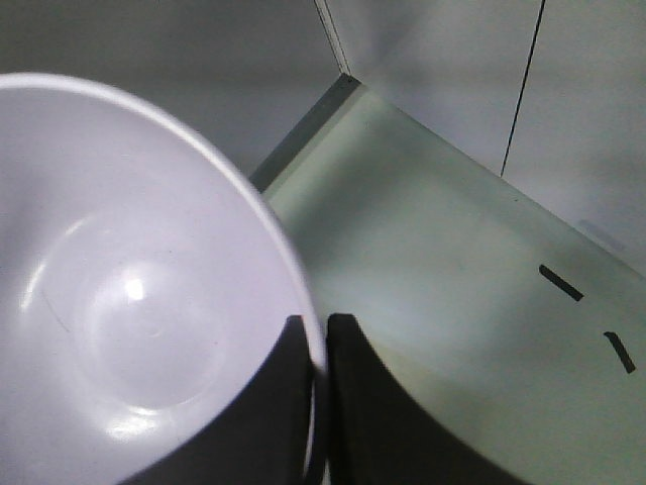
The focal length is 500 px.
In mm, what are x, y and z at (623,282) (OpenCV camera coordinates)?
(609, 116, 1016)

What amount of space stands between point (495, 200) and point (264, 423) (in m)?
1.136

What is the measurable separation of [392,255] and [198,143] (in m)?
1.067

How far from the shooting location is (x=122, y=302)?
0.160 meters

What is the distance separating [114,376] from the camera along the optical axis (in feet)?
0.519

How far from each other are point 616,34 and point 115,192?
537mm

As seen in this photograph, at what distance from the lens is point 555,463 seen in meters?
0.973

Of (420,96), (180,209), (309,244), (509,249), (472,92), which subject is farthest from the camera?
(309,244)

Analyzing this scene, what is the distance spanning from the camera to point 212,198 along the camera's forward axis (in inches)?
5.20

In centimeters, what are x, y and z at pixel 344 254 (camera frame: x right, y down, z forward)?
(5.2, 6.8, 116.9)

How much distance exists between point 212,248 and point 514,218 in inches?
42.18

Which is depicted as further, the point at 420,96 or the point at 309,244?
the point at 309,244

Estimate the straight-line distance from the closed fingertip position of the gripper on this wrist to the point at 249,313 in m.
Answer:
0.031

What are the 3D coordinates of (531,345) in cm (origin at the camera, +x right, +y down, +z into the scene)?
(43.4, 25.0, 104.1)

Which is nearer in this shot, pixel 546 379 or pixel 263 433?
pixel 263 433

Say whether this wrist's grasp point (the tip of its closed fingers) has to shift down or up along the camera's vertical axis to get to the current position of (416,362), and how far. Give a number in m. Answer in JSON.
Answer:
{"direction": "down", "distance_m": 0.265}

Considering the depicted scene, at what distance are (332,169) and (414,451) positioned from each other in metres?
1.194

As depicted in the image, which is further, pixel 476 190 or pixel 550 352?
pixel 476 190

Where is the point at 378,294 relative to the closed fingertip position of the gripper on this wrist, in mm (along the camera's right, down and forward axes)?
(126, 127, 1007)

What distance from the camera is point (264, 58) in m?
0.963

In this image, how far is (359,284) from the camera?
3.739ft

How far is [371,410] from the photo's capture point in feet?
0.253

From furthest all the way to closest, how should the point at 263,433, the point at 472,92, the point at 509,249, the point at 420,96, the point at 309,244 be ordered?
the point at 309,244, the point at 509,249, the point at 420,96, the point at 472,92, the point at 263,433

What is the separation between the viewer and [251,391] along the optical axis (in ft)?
0.270

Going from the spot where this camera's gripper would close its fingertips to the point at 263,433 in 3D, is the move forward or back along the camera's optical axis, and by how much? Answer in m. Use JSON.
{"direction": "back", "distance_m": 0.051}

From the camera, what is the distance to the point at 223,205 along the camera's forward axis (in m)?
0.132

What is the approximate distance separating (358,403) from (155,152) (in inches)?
3.26
